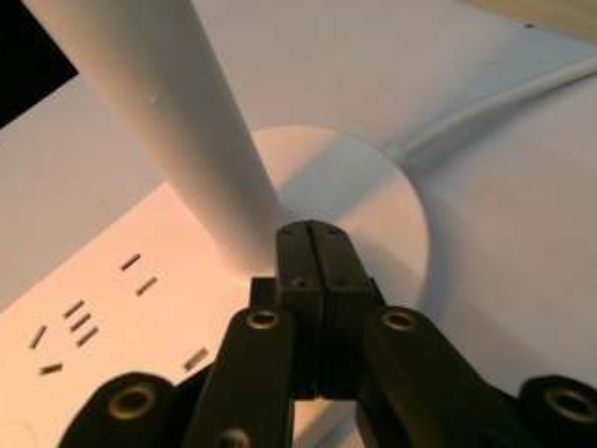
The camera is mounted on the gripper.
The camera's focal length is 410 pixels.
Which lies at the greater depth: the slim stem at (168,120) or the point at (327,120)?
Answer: the point at (327,120)
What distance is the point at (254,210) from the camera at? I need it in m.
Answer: 0.088 meters
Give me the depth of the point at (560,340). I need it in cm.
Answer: 12.6 centimeters
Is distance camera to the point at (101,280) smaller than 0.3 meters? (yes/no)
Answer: yes
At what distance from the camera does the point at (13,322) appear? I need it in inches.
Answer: 5.2 inches
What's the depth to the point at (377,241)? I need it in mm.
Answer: 122 millimeters
